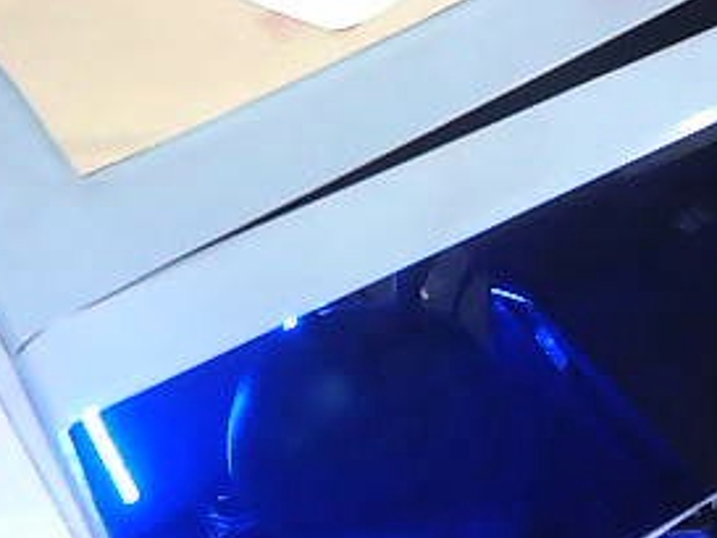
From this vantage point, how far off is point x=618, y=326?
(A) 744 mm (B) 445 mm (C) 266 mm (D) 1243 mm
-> B
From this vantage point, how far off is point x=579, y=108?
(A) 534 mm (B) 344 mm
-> B
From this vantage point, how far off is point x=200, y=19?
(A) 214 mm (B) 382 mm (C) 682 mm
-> B
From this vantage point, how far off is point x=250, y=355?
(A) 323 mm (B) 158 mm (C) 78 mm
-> A
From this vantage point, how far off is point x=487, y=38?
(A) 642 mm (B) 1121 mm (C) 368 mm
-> C
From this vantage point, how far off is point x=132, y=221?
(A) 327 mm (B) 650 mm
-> A
